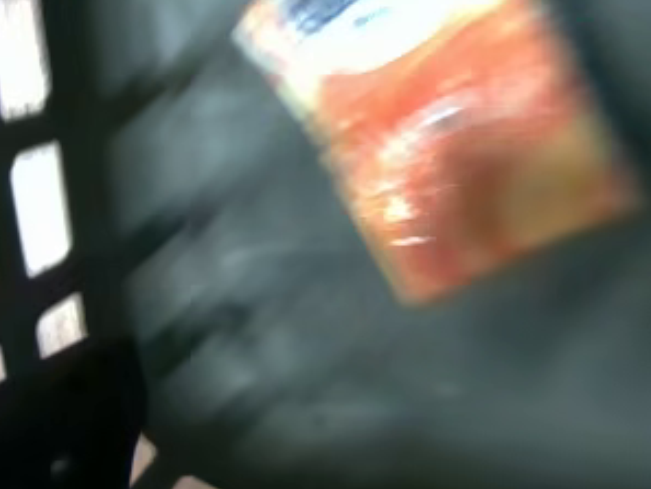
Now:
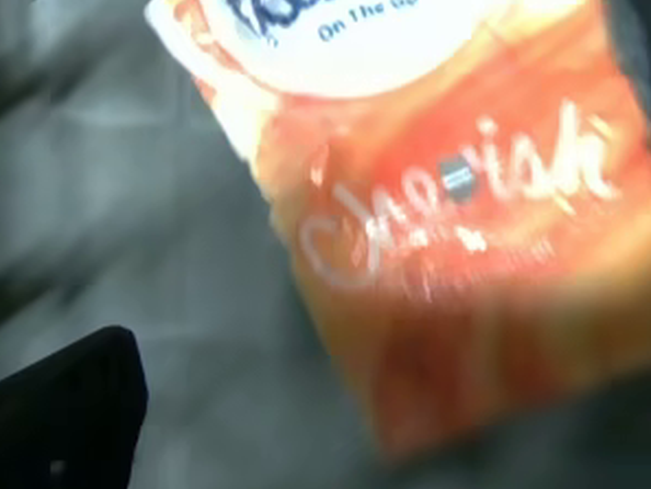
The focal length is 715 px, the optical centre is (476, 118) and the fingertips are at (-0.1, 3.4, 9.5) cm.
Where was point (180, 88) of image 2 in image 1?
[255, 82]
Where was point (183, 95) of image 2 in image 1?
[256, 86]
